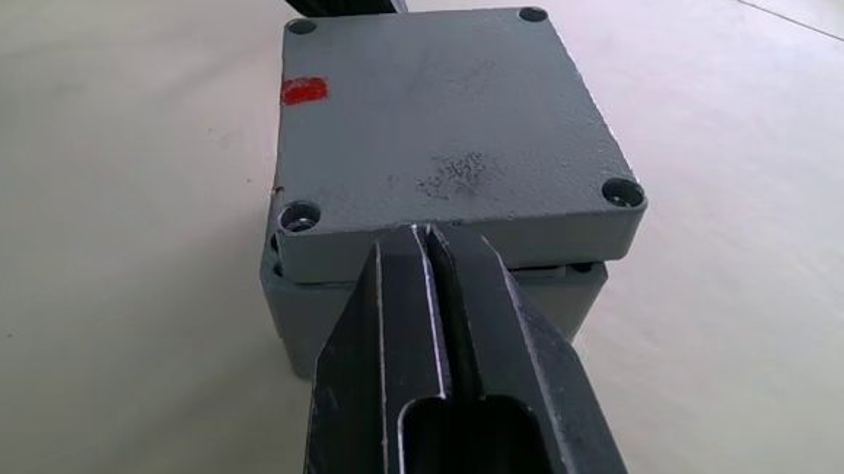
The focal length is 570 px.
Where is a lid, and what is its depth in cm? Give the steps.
Position in the image: (443, 136)
Endpoints: (279, 153), (608, 131)
Apparent size = sqrt((608 - 279)^2 + (153 - 131)^2) = 330 px
Actual size ≈ 6.9 cm
Depth = focal length * actual size / apparent size = 570 * 6.9 / 330 = 11.9 cm
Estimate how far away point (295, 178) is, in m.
0.11
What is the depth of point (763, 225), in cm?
19.2
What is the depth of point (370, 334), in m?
0.07
